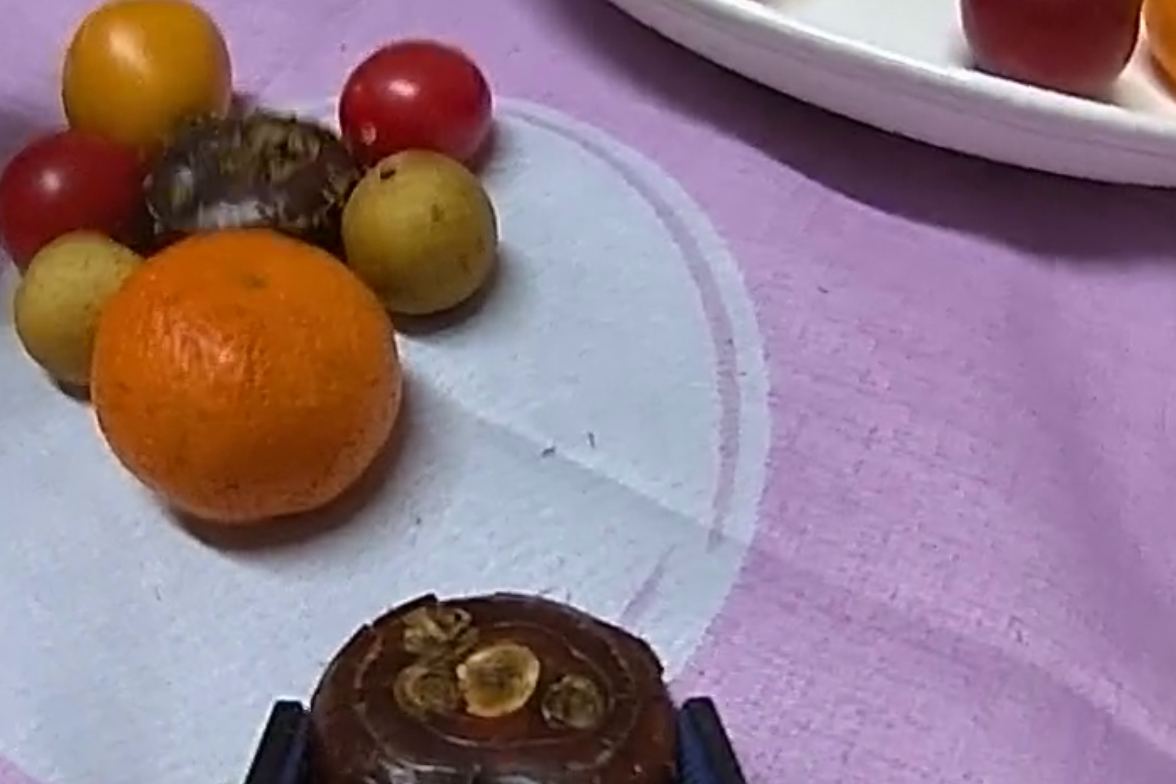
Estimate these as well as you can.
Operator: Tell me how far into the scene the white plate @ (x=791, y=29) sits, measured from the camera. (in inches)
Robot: approx. 6.3 in
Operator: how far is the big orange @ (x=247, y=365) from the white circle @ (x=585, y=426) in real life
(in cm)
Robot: approx. 5.3 cm
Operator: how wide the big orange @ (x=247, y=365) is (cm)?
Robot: approx. 4.3 cm
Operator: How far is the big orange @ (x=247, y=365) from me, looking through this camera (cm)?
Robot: approx. 13.0 cm
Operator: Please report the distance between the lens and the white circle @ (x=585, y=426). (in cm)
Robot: approx. 15.7 cm
